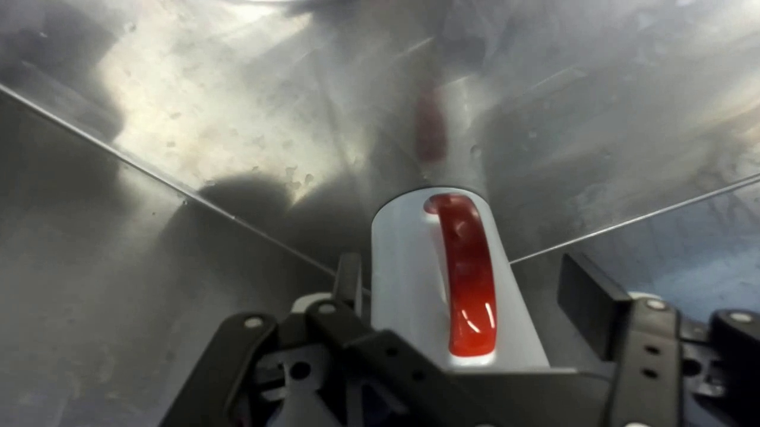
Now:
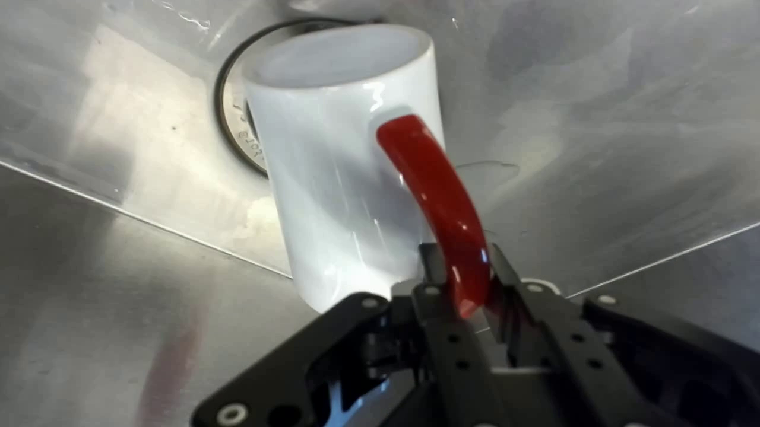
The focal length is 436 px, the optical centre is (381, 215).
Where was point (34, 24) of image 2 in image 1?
out of view
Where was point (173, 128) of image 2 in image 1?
out of view
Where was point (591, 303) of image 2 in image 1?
on the gripper
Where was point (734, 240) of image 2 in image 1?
out of view
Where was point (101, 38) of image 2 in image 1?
out of view
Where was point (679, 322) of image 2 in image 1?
on the gripper
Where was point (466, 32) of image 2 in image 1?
out of view
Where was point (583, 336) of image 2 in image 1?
on the gripper
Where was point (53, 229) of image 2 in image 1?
out of view
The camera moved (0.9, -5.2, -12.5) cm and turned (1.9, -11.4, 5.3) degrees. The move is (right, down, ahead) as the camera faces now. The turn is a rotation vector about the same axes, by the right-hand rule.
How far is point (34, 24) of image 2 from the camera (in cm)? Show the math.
In image 1: out of view, so can't triangulate
Estimated depth ≈ 18.2 cm
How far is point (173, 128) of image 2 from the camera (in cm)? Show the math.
In image 1: out of view, so can't triangulate
Estimated depth ≈ 23.0 cm
